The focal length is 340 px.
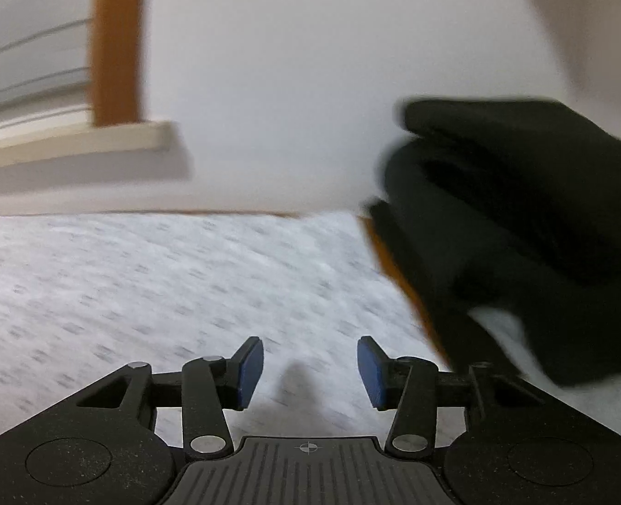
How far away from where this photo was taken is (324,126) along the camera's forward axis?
0.376 metres

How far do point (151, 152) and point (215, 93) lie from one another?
10.4cm

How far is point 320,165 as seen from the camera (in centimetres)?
39.7

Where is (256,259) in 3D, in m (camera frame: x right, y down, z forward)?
(-0.049, 0.006, 0.309)

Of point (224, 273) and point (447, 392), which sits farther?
point (224, 273)

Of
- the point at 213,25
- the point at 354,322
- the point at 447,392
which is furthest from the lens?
the point at 213,25

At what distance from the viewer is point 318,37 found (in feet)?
1.075

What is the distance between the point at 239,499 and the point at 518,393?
2.81 inches

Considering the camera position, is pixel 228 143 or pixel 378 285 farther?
pixel 228 143

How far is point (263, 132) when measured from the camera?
37.1 centimetres

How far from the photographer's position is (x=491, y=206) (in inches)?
9.16

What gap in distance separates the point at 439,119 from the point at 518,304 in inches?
7.27

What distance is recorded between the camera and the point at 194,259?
29.9 cm

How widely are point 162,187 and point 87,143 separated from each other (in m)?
0.111

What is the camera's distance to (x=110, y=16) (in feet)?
0.895

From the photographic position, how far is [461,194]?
26.8cm

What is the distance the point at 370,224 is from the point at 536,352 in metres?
0.239

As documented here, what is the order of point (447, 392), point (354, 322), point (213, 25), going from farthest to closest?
point (213, 25) → point (354, 322) → point (447, 392)

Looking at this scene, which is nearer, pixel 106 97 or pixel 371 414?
pixel 371 414

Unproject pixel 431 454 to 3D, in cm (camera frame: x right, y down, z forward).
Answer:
(2.2, 3.6, 5.1)

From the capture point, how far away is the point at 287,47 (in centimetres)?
32.9

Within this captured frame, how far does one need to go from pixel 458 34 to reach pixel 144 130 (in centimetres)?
38.7

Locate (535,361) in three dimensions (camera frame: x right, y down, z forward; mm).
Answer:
(145, 69, 179)
